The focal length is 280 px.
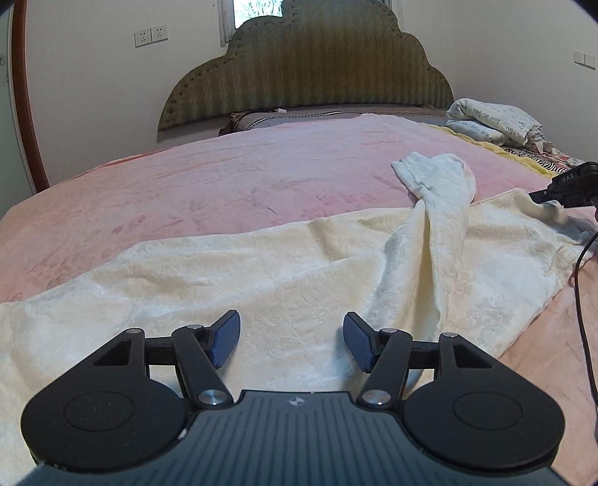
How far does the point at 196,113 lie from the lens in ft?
4.274

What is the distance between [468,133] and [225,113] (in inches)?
47.36

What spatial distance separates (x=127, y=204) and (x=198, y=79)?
122.1 centimetres

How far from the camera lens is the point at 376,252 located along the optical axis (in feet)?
0.782

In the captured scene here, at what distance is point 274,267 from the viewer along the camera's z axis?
0.791ft

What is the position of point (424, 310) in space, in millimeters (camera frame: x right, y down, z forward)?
(86, 40, 175)

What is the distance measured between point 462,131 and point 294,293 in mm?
1099

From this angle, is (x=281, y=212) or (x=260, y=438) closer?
(x=260, y=438)

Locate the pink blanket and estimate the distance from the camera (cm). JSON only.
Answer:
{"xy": [243, 180], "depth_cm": 42.1}

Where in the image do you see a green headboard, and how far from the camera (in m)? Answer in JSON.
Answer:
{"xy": [310, 64], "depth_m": 1.384}

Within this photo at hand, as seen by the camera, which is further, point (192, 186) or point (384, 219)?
point (192, 186)

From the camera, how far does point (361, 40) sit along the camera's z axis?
1399 millimetres

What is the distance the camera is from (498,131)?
783 mm

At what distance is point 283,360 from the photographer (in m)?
0.165

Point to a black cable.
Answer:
(580,314)

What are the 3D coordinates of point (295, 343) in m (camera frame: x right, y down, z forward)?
(-0.001, 0.057, 0.172)

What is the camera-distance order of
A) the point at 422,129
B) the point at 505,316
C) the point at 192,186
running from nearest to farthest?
1. the point at 505,316
2. the point at 192,186
3. the point at 422,129

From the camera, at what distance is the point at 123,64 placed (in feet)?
3.394

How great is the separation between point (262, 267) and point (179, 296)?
75 millimetres

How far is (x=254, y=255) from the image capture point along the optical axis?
25.3 cm
